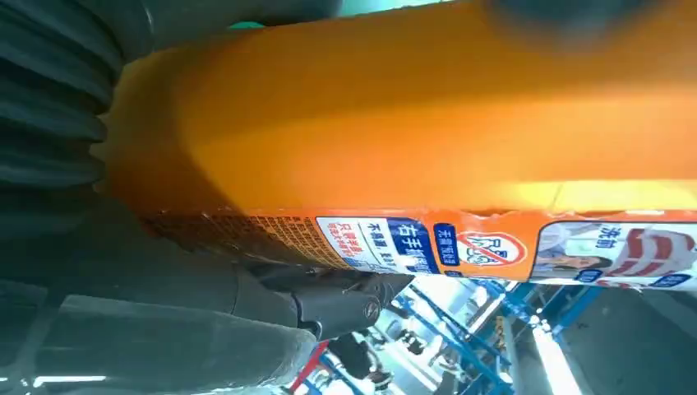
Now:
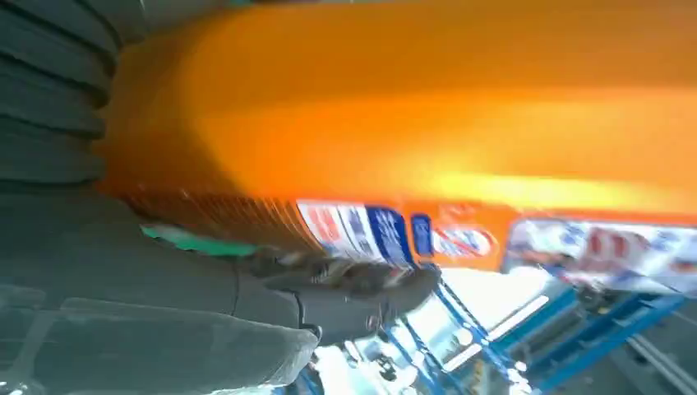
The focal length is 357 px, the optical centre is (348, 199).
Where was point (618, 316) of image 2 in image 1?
hidden
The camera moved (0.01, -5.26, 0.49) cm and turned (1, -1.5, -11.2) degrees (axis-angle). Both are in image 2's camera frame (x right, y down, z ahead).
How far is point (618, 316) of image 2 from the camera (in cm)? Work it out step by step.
Match in image 1: hidden, so can't triangulate
Depth ≈ 174.5 cm
